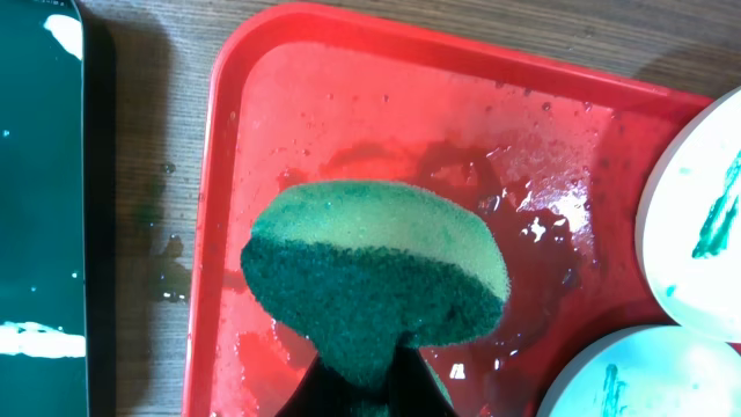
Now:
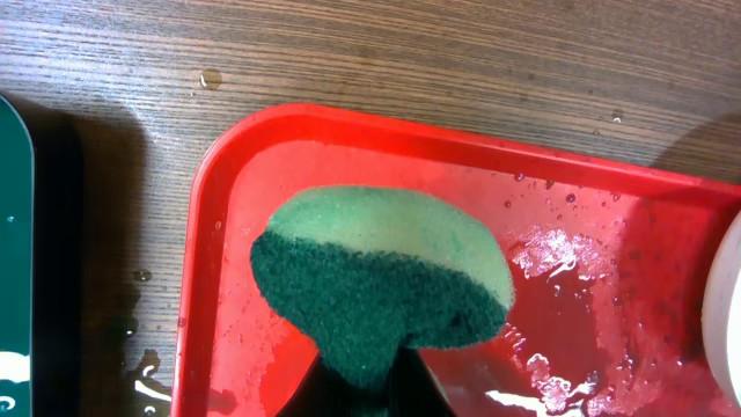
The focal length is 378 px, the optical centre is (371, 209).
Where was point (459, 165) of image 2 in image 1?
[445, 72]
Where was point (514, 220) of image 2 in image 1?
[494, 125]
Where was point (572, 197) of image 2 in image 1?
[548, 105]
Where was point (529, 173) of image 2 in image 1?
[511, 80]
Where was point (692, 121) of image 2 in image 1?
[659, 38]
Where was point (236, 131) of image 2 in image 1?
[249, 29]
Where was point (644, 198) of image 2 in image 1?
[615, 109]
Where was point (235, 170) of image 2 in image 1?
[248, 71]
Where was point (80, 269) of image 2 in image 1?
[114, 158]
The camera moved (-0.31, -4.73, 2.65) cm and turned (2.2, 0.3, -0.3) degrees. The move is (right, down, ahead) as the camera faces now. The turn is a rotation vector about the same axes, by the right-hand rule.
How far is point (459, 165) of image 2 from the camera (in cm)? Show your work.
In image 1: (445, 72)
Lens distortion: small
With the camera's turn undone = (445, 72) rotated by (-2.2, -0.3, 0.3) degrees = (443, 89)
Parallax in y = 89 - 165 = -76 px
Pixels from centre = 89 - 209 = -120 px
Depth = (focal length × move down - pixels from centre × move ahead) / parallax = (378 × (-4.73) - (-120) × 2.65) / (-76) = (-1787.94 - (-318)) / (-76) = -1469.94 / (-76) = 19.3 cm
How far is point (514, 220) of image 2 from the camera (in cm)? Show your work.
In image 1: (494, 125)
Lens distortion: small
With the camera's turn undone = (494, 125) rotated by (-2.2, -0.3, 0.3) degrees = (491, 141)
Parallax in y = 141 - 220 = -79 px
Pixels from centre = 141 - 209 = -68 px
Depth = (focal length × move down - pixels from centre × move ahead) / parallax = (378 × (-4.73) - (-68) × 2.65) / (-79) = (-1787.94 - (-180.2)) / (-79) = -1607.74 / (-79) = 20.4 cm
